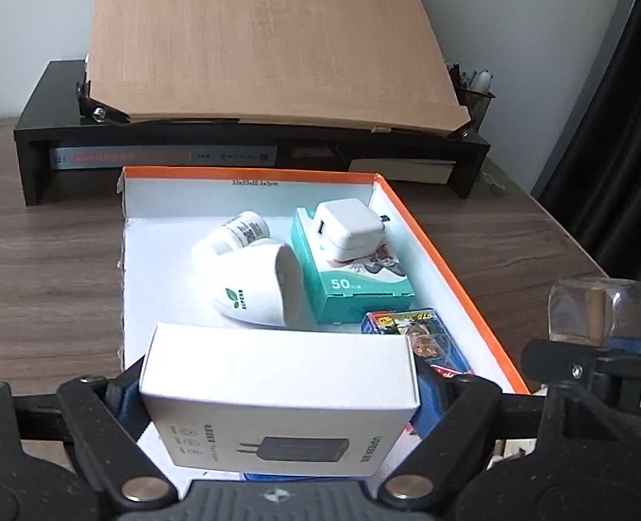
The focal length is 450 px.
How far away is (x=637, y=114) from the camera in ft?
2.174

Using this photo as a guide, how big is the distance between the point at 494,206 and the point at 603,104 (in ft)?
1.466

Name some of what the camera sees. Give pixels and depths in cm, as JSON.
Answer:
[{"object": "orange-rimmed tray", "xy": [427, 271], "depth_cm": 33.5}, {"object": "white charger box", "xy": [282, 384], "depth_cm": 10.9}]

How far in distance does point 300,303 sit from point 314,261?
0.103 ft

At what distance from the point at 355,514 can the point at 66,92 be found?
0.424m

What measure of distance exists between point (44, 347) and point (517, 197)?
1.871 ft

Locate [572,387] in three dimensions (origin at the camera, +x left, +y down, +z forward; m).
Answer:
(-0.060, 0.030, 0.091)

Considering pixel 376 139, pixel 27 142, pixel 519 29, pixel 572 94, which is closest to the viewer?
pixel 27 142

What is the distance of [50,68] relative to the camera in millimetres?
392

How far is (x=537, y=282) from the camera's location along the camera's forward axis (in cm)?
42.6

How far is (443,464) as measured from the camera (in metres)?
0.068

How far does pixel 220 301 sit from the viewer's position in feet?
0.912

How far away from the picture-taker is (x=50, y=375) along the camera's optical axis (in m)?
0.225

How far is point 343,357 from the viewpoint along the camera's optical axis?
11.6 cm

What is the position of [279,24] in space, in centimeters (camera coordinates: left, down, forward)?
(3.6, -23.3, 39.9)

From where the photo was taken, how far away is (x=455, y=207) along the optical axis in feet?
1.636

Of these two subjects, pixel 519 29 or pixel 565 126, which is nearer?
pixel 519 29

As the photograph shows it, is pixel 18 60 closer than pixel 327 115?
No
